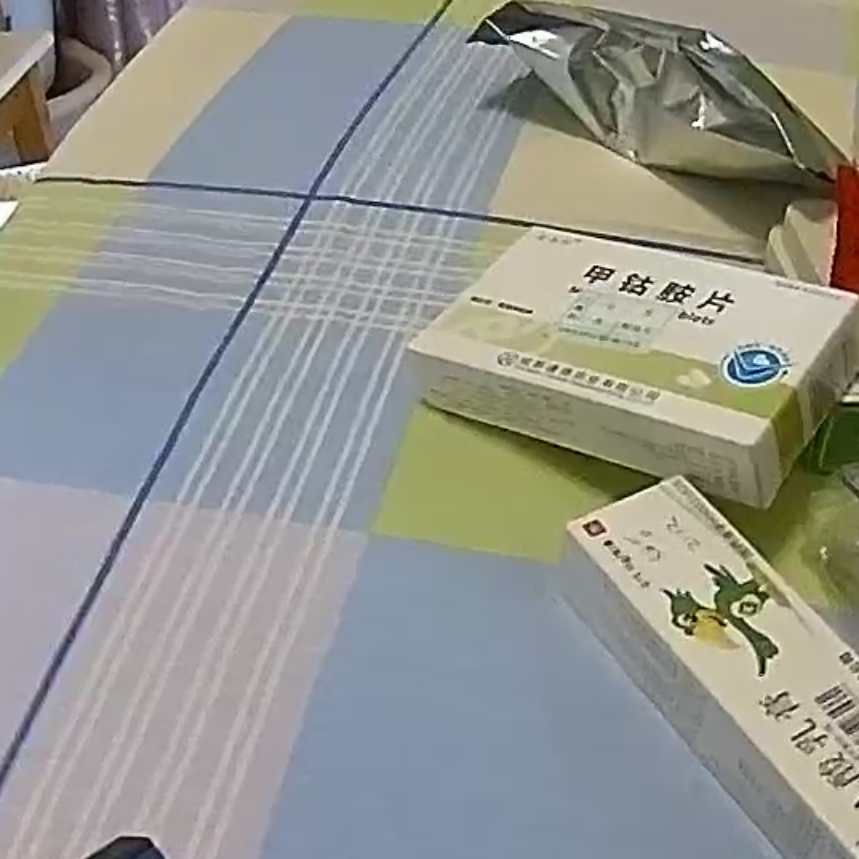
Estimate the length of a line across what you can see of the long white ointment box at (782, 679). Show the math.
Real span ~ 4.6 cm
Edge pixels: (697, 757), (835, 632)
Apparent span = sqrt((835 - 697)**2 + (757 - 632)**2) = 186 px
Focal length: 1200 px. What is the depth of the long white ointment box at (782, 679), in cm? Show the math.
Depth = focal length * real span / apparent span = 1200 * 4.6 / 186 = 29.7 cm
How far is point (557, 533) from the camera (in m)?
0.35
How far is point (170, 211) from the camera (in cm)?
45.1
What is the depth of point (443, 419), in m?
0.38
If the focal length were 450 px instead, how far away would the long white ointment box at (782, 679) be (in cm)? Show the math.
Depth = focal length * real span / apparent span = 450 * 4.6 / 186 = 11.1 cm
